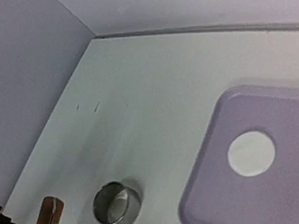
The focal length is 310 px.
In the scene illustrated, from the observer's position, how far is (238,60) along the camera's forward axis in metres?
0.496

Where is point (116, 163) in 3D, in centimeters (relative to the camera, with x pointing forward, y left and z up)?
(53.5, 5.8, -8.9)

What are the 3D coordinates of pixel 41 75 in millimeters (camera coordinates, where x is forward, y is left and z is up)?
(718, 262, 90)

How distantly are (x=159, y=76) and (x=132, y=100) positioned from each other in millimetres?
69

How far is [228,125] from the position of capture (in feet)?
1.457

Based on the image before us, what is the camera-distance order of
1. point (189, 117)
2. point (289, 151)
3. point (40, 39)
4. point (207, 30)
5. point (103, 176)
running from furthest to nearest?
point (40, 39) → point (207, 30) → point (103, 176) → point (189, 117) → point (289, 151)

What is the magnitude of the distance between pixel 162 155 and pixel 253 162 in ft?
0.496

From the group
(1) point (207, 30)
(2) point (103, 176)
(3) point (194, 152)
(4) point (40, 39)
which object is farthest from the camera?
(4) point (40, 39)

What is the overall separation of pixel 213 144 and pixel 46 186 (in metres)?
0.365

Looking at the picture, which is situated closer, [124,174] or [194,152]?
[194,152]

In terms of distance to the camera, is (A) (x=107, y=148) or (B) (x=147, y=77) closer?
(A) (x=107, y=148)

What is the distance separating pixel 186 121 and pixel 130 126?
0.114 meters

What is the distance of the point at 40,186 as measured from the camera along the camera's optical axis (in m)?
0.621

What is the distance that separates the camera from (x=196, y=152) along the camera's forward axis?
0.455 meters

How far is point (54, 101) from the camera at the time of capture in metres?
0.755

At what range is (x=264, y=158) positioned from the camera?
15.26 inches

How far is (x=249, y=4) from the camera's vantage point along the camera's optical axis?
48.3 cm

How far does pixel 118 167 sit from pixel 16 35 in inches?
15.52

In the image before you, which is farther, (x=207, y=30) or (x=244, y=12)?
(x=207, y=30)

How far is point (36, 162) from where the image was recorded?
2.206 feet

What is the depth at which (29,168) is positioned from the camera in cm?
67.6

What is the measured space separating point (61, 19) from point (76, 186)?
427mm

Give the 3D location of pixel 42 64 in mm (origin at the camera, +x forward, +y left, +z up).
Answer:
(717, 257, 117)
